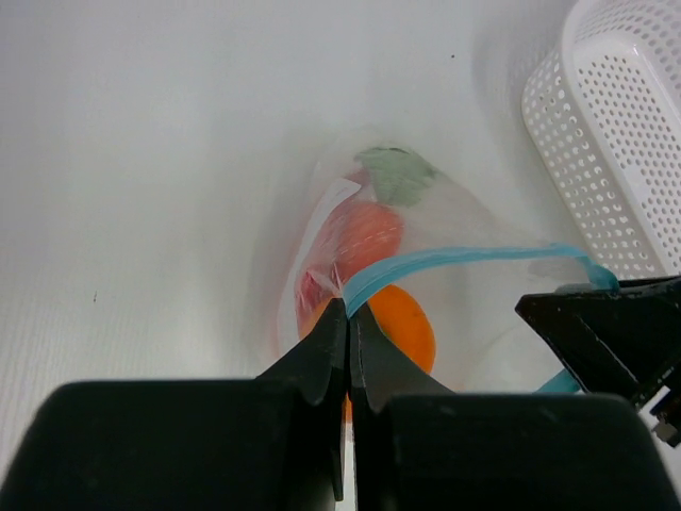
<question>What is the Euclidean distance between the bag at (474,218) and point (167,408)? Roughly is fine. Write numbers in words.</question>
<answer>fifteen inches</answer>
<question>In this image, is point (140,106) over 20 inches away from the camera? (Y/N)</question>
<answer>N</answer>
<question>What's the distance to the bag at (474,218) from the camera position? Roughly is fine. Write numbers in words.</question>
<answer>fifteen inches</answer>
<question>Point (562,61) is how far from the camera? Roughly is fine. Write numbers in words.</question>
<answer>thirteen inches</answer>
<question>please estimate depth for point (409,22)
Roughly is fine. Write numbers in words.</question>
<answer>fifteen inches</answer>
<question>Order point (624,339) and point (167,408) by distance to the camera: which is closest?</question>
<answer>point (167,408)</answer>
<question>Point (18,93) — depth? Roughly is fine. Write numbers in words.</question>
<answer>eleven inches</answer>
